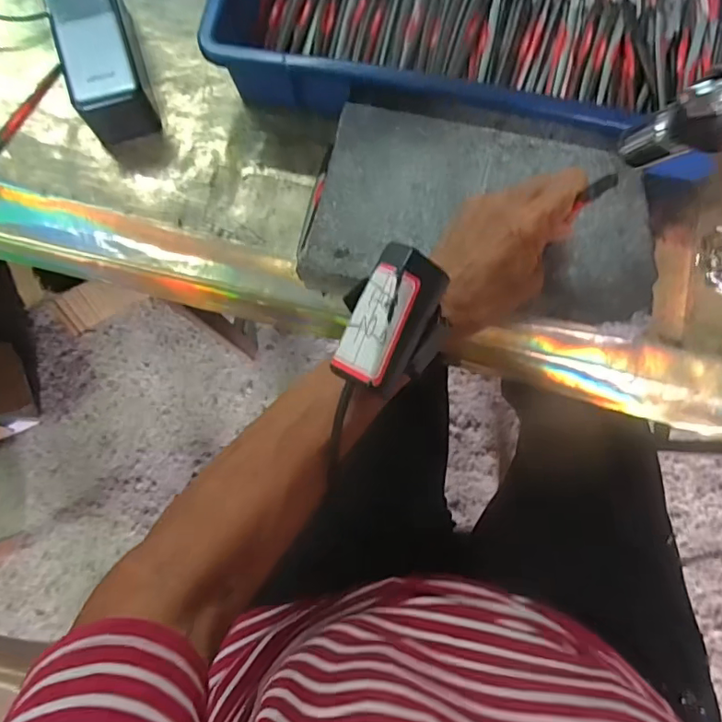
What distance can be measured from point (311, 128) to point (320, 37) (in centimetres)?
7.0

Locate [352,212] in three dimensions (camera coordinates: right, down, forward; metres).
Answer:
(-0.006, -0.106, 0.362)

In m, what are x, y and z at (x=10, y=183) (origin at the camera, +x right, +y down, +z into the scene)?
(-0.288, -0.146, 0.416)

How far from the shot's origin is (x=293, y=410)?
0.273 m

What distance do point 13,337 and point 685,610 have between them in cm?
108.6

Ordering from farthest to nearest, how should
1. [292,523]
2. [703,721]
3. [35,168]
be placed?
[35,168] > [703,721] > [292,523]

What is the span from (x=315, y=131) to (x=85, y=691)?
1.296ft

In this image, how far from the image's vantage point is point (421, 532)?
0.502m

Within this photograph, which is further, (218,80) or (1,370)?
(1,370)

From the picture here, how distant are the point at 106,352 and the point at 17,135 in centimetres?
56.1

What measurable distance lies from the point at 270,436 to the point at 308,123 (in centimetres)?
28.6

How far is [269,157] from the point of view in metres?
0.428

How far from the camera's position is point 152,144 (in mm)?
422

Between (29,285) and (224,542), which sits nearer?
(224,542)

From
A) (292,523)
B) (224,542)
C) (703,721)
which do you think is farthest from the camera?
(703,721)

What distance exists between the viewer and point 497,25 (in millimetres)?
399

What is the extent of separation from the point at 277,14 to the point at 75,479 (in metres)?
0.818

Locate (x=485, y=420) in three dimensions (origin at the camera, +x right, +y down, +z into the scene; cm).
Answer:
(22.7, 10.7, 93.6)

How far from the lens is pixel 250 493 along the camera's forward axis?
0.252 meters

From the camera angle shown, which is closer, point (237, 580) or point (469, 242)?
point (237, 580)

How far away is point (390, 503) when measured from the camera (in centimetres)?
50.3

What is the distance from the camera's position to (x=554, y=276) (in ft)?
1.180

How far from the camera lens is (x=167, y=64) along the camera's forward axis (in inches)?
17.06
